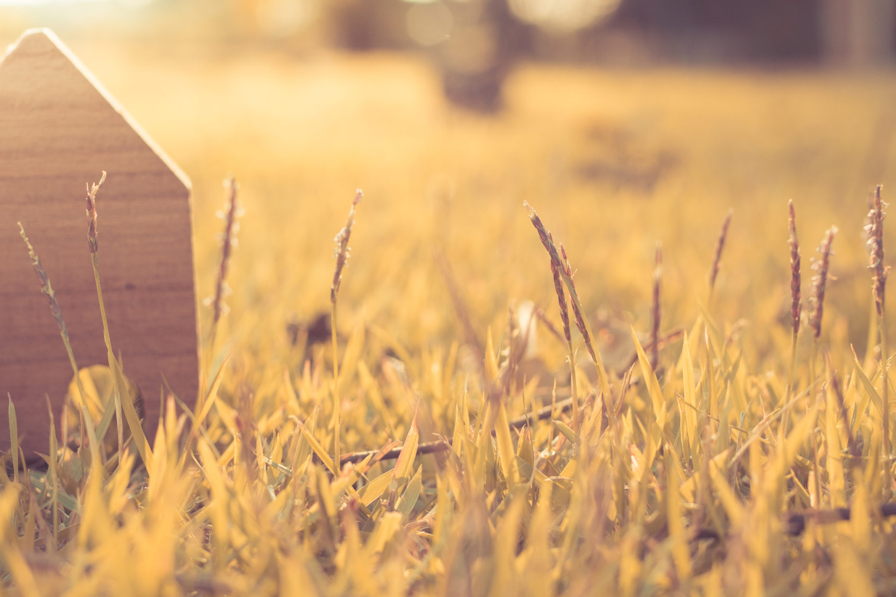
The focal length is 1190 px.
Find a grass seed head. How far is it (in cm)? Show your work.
Position in the image: (227, 248)
Edges: (214, 331), (234, 181)
Span in the image = √((234 − 214)² + (331 − 181)²) = 151 px
True span ≈ 2.9 cm
Depth = focal length × true span ÷ span in the image = 1190 × 2.9 ÷ 151 = 22.9 cm
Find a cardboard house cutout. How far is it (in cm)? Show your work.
Position in the image: (43, 191)
Edges: (3, 58), (43, 446)
Span in the image = √((43 − 3)² + (446 − 58)²) = 390 px
True span ≈ 7.8 cm
Depth = focal length × true span ÷ span in the image = 1190 × 7.8 ÷ 390 = 23.8 cm
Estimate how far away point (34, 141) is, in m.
0.24
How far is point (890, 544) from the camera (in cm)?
20.0
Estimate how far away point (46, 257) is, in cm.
24.1
